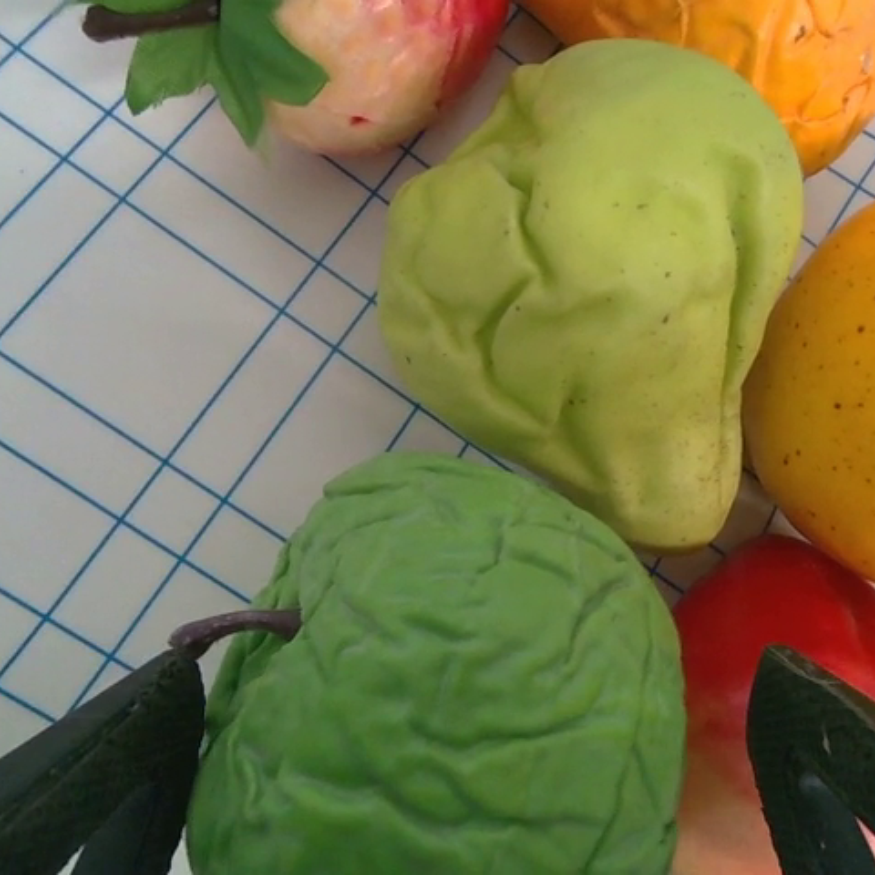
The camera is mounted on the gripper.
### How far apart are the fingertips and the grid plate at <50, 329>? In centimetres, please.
The gap is 9.7 cm.

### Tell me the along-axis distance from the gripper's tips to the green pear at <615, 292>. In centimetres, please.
Around 2.1 cm forward.

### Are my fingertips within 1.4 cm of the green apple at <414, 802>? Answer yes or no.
No

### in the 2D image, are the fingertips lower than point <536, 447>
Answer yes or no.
Yes.

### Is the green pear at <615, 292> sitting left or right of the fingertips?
My answer: right.

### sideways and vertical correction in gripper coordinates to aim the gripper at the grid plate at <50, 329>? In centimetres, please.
It's 7.6 cm left and 3.3 cm up in the gripper's frame.

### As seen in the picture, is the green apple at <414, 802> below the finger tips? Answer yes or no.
Yes.

